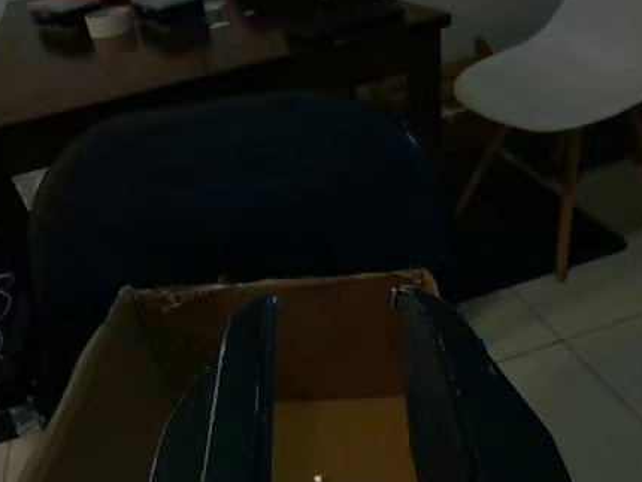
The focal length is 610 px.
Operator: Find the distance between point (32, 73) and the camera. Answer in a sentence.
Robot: The estimated depth of point (32, 73) from the camera is 883 mm.
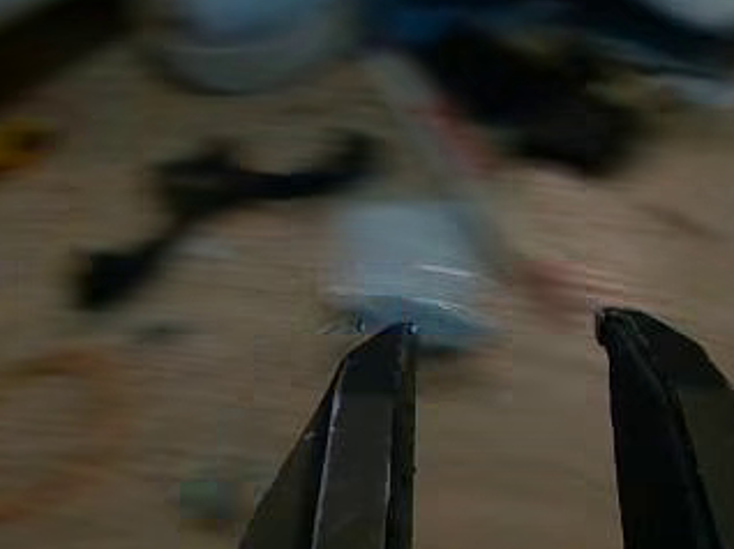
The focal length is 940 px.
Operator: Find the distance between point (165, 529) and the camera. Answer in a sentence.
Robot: The estimated depth of point (165, 529) from the camera is 216 mm.
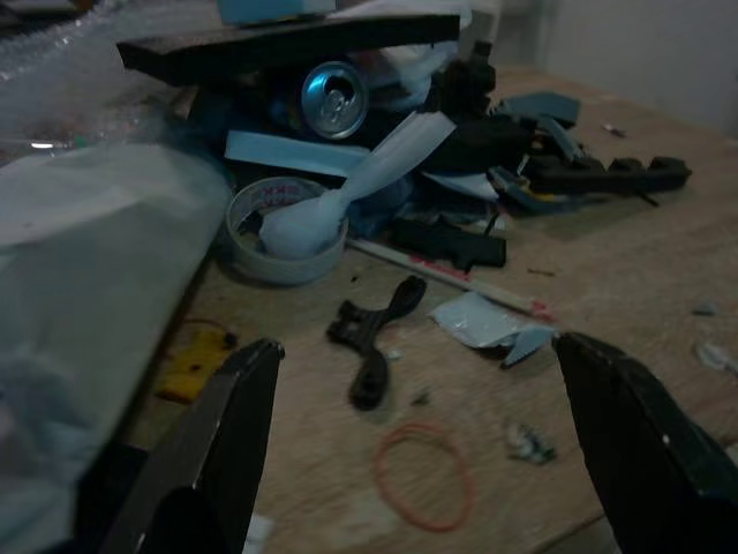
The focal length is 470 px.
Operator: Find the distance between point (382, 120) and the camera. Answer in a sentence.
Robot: The estimated depth of point (382, 120) from the camera is 397 mm.
